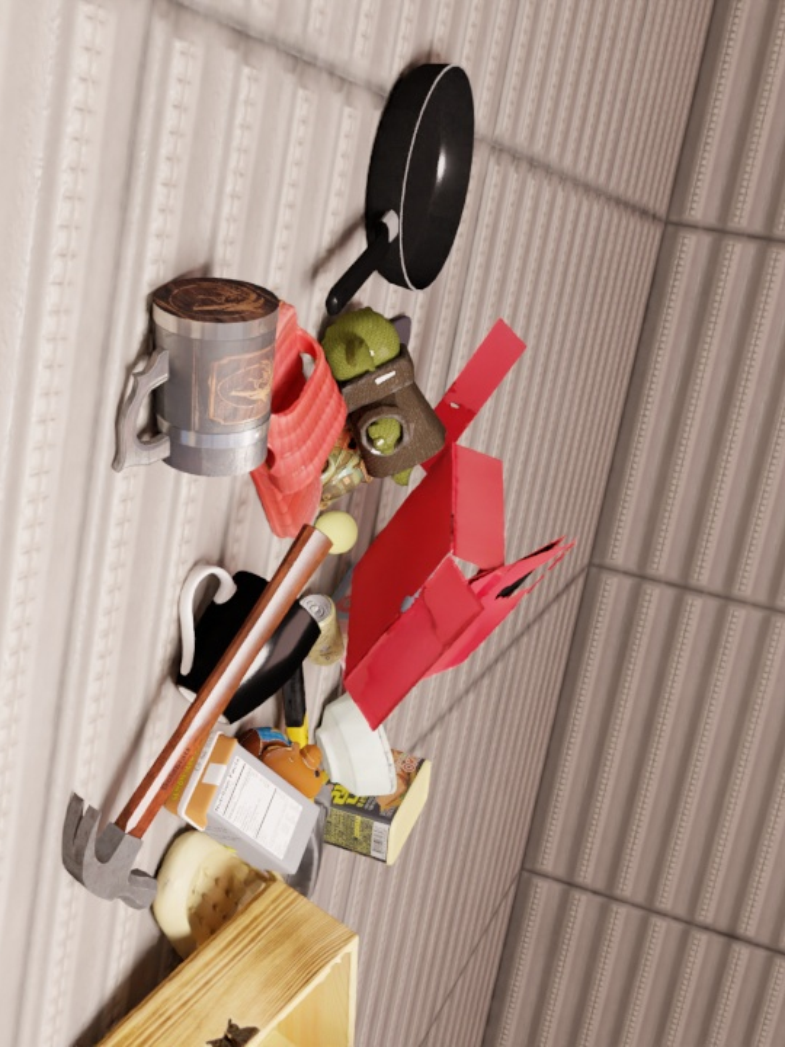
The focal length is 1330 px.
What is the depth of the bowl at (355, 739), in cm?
139.2
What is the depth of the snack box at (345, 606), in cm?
134.1
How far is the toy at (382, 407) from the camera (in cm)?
114.3
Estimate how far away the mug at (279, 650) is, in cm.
101.7
